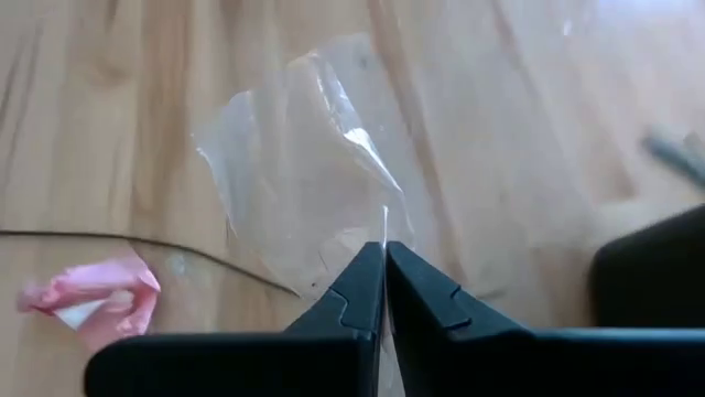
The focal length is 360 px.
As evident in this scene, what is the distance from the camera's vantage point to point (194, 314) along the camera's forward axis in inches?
7.03

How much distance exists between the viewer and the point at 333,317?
6.2 centimetres

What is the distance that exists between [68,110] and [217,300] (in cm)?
14.7

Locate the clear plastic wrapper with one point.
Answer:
[308, 165]

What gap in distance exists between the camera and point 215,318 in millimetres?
179

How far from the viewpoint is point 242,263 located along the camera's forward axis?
0.190 metres

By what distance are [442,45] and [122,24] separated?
21.9cm

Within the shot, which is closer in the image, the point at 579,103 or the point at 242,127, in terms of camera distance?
the point at 242,127

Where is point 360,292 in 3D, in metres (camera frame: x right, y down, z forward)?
(0.002, 0.019, 0.072)

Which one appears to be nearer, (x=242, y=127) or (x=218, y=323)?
(x=218, y=323)

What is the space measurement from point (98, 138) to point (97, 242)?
63 millimetres

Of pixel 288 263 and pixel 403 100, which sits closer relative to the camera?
pixel 288 263

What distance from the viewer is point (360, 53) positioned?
0.247 meters

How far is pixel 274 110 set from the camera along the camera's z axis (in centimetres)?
22.4

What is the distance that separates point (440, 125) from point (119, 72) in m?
0.207

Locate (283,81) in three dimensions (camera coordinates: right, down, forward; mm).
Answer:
(-45, -77, 233)

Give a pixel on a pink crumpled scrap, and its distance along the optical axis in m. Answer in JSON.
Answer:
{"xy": [95, 298], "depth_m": 0.176}

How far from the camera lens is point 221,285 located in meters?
0.185

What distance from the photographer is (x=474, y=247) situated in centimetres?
20.5
